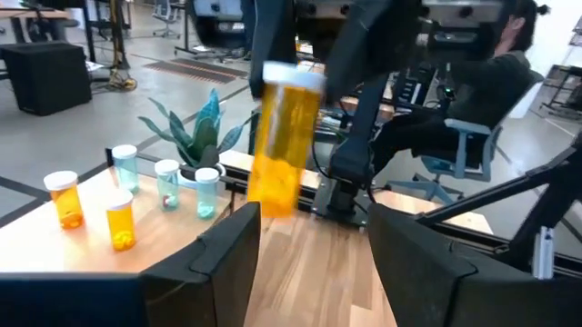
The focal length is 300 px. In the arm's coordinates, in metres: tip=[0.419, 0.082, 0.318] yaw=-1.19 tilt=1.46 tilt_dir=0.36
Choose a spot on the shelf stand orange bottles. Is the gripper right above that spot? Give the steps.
Shelf stand orange bottles: at (63, 200)
Spot straight below the gripper: below the image
Error right in the image: about -0.239 m
Error up in the image: about 0.171 m
Image right, in the arm's axes = (cos(yaw), sin(yaw)) = (cos(-1.19), sin(-1.19)) = (0.372, -0.928)
Image up, in the arm's axes = (-sin(yaw), cos(yaw)) = (0.928, 0.372)
Move = error right * image right + error up * image up = -0.239 * (0.372, -0.928) + 0.171 * (0.928, 0.372) = (0.070, 0.285) m
New position = tip + move = (0.419, 0.082) + (0.070, 0.285) = (0.489, 0.367) m
Length of the move = sqrt(0.070^2 + 0.285^2) = 0.293 m
Lined up (within 0.02 m)? 0.293 >= 0.02, so no
